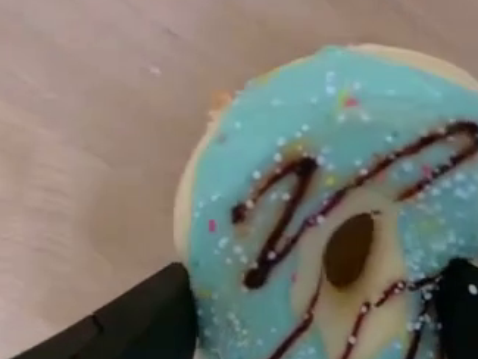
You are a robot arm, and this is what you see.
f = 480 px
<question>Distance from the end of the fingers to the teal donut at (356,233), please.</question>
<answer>Distance from the claw tips to the teal donut at (356,233) is estimated at 0.020 meters.</answer>
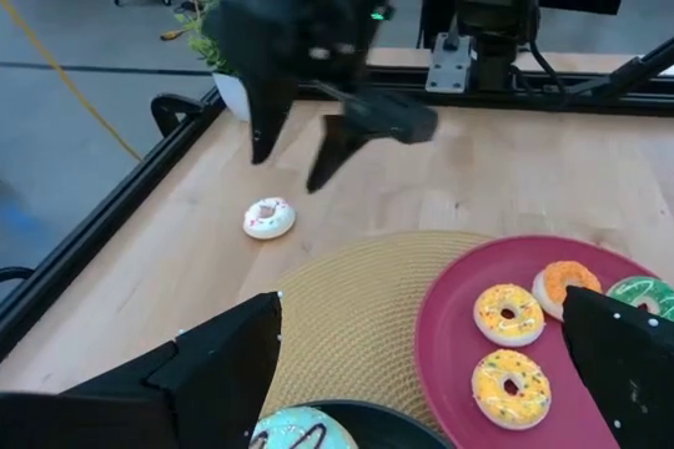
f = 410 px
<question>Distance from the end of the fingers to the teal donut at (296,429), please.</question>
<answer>Distance from the claw tips to the teal donut at (296,429) is estimated at 0.149 meters.</answer>
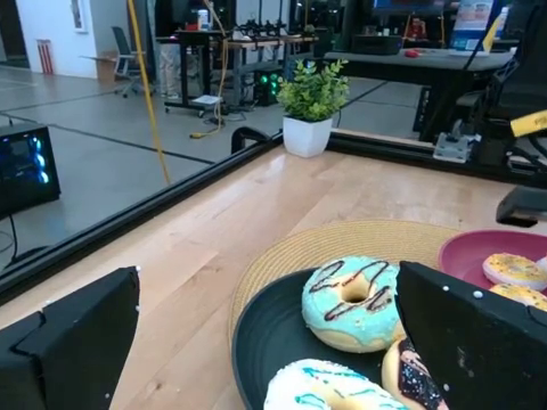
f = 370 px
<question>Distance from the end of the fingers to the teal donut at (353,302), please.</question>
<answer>Distance from the claw tips to the teal donut at (353,302) is estimated at 0.199 meters.</answer>
